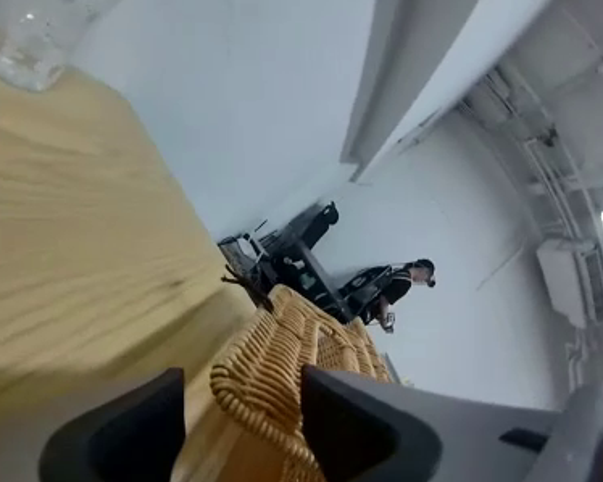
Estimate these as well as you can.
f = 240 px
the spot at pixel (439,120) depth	99.2 inches
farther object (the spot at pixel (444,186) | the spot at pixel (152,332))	the spot at pixel (444,186)
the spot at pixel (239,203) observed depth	46.1 inches
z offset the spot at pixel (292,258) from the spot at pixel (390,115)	47.7 inches
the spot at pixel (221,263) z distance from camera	11.1 inches
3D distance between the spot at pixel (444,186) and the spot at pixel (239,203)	96.4 inches
